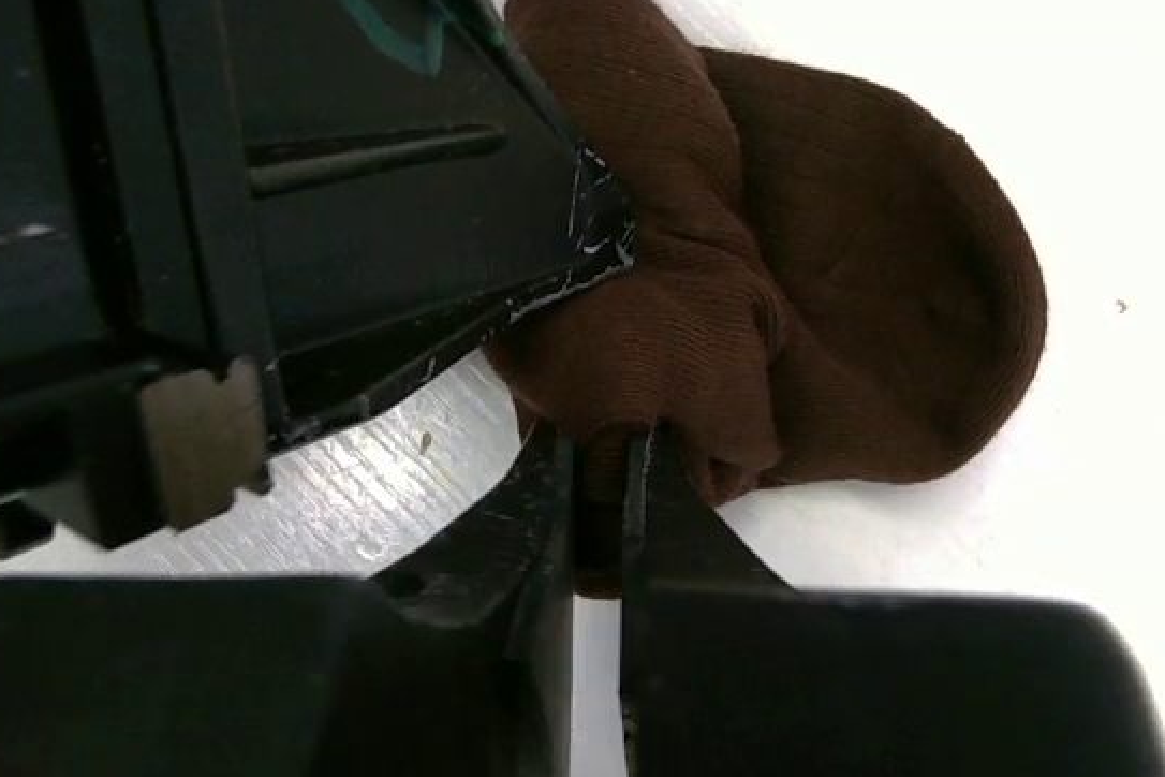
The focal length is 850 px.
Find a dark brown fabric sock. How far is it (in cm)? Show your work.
Position in the image: (829, 310)
Opposite edges: (653, 3), (823, 478)
Apparent span = √((823 - 653)² + (478 - 3)²) = 505 px
Real span ≈ 8.7 cm
Depth = focal length · real span / apparent span = 850 · 8.7 / 505 = 14.6 cm
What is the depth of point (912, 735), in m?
0.030
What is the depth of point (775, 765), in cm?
3.0
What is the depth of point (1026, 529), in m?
0.168
